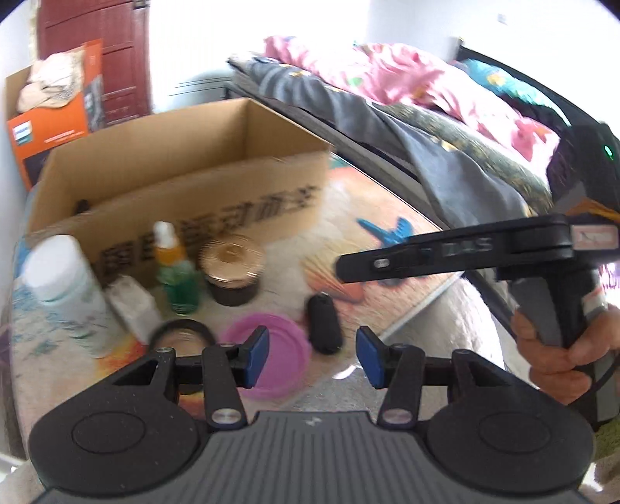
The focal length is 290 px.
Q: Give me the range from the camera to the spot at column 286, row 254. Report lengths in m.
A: About 0.326 metres.
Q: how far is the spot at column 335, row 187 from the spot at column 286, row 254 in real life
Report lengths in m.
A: About 0.171 metres.
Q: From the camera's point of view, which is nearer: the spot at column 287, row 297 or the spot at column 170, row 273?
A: The spot at column 170, row 273.
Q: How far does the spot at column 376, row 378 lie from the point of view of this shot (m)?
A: About 0.098 metres.
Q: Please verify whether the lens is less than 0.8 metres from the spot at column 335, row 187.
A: Yes.
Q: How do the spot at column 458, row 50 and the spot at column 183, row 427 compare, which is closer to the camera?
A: The spot at column 183, row 427.
